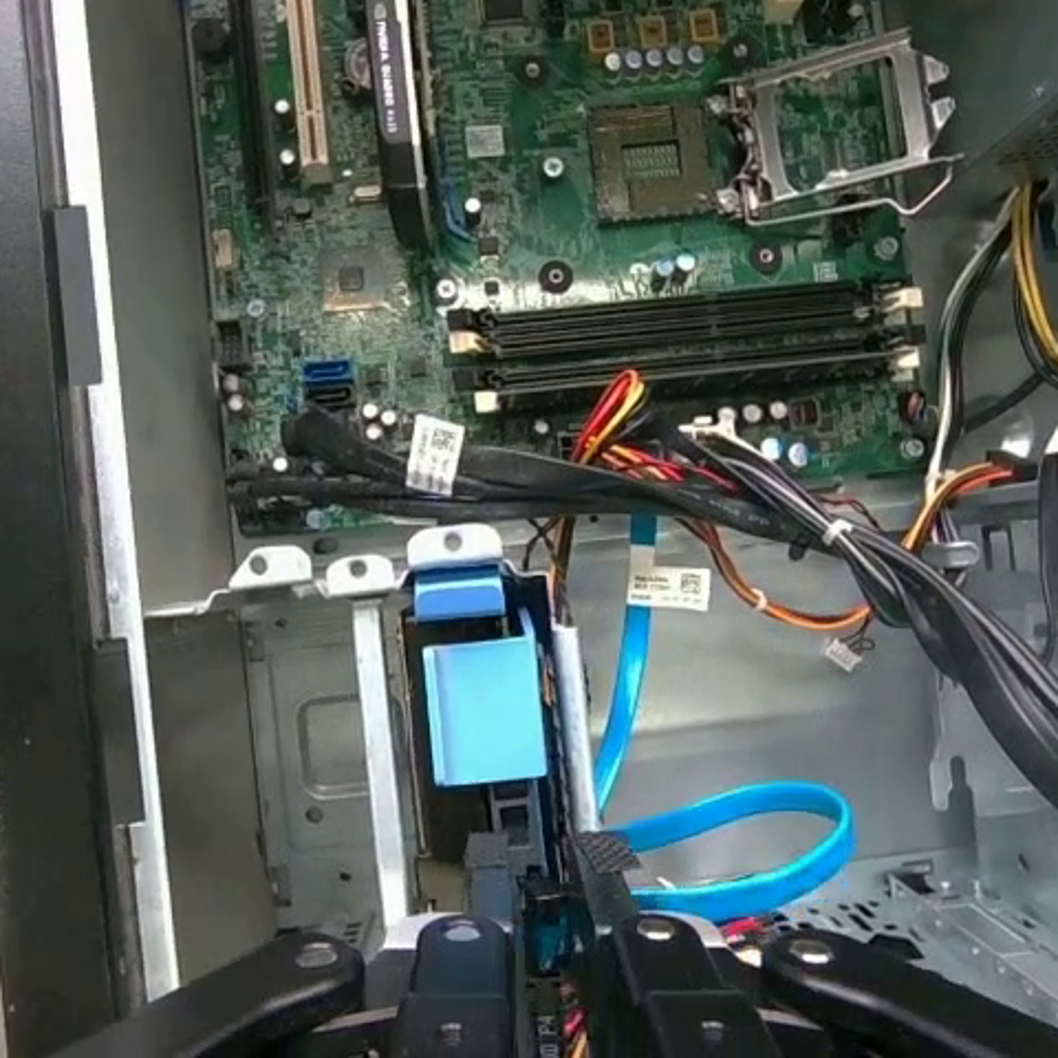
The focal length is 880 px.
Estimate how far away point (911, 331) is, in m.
0.289
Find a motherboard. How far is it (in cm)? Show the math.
Pixel: (477, 214)
Edge pixels: (208, 240), (902, 240)
Span in the image = 902 - 208 = 694 px
True span ≈ 24.3 cm
Distance = focal length * true span / span in the image = 880 * 24.3 / 694 = 30.8 cm
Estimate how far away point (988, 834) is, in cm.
29.9
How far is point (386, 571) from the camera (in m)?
0.161
